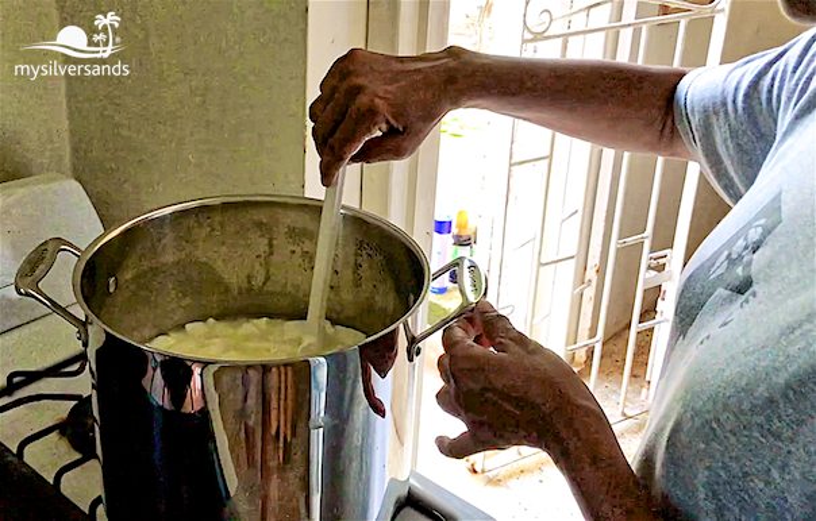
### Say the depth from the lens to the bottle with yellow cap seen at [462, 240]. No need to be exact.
2.7 m

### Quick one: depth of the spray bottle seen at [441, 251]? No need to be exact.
2.7 m

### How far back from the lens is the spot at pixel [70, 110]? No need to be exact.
1.6 m

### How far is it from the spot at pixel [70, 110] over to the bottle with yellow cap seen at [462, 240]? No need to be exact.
1.3 m

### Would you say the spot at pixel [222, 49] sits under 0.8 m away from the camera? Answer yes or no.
No

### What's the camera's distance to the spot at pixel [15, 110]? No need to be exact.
1.6 m

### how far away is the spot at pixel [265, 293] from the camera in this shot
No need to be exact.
1.5 m

